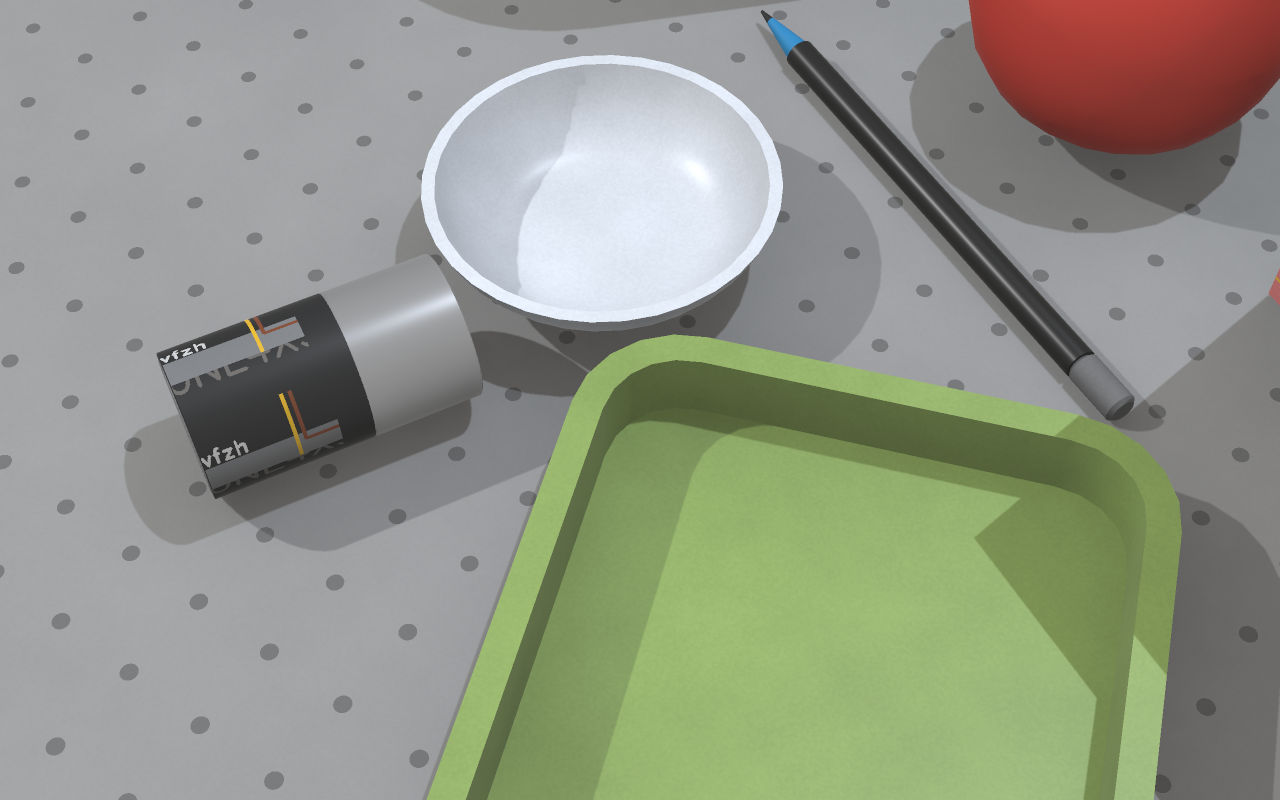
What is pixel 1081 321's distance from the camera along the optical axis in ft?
1.303

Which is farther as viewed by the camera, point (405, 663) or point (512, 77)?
point (512, 77)

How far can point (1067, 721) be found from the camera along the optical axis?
1.101ft

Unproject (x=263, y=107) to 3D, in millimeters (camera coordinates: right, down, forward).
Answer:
(-96, -75, 440)

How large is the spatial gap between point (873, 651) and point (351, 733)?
0.104m

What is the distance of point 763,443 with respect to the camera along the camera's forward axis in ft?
1.229

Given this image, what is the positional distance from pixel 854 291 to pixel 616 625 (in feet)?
0.343

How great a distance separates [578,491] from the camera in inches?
13.86

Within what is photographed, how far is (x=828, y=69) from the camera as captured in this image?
1.429 ft

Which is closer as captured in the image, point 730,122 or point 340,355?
point 340,355

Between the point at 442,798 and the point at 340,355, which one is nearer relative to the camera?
the point at 442,798

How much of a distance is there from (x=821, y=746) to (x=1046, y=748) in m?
0.043

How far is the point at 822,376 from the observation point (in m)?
0.363

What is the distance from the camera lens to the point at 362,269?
40.8 cm

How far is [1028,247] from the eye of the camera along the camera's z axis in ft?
1.347

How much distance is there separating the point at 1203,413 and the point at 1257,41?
0.083 meters

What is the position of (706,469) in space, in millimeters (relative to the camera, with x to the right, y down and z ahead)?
(14, 15, 371)
